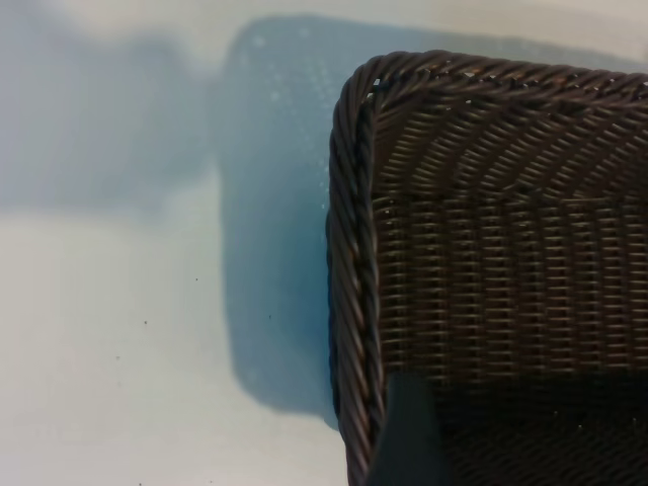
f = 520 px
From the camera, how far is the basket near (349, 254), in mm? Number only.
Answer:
213
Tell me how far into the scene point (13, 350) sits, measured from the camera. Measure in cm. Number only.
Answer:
24.6
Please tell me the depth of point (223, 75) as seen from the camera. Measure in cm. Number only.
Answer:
30.0
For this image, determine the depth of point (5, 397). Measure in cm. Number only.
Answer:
24.2
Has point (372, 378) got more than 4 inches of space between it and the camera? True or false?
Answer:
true
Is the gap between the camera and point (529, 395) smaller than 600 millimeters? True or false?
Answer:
true
